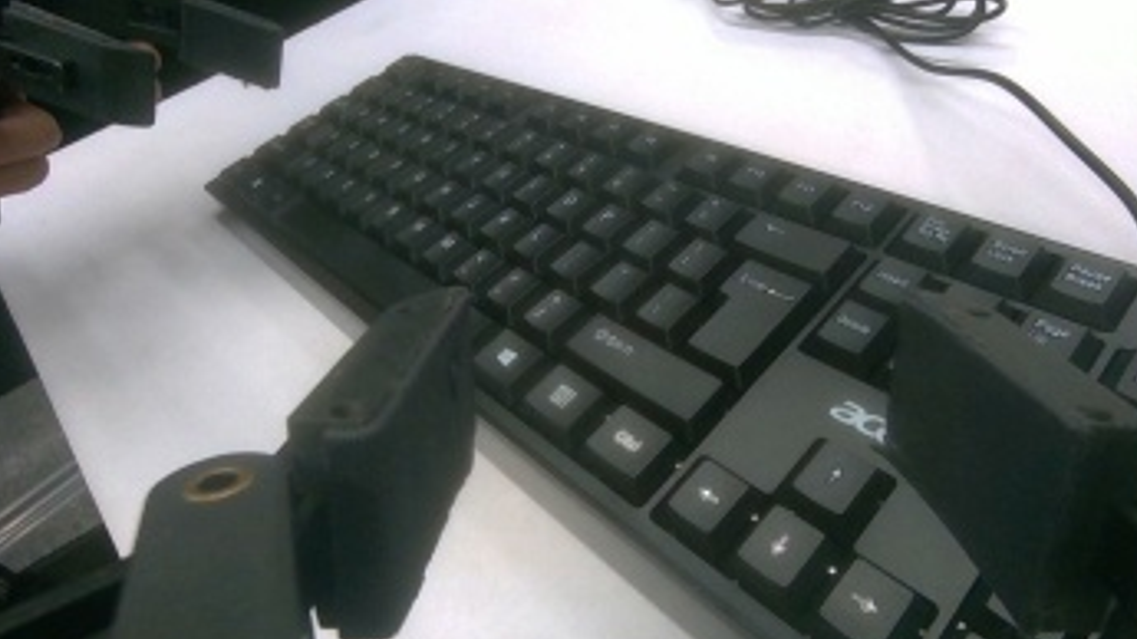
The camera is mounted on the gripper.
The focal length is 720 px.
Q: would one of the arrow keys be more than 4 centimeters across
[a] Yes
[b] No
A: b
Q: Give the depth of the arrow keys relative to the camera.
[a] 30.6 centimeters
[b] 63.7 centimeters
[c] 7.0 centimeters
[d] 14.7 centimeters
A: d
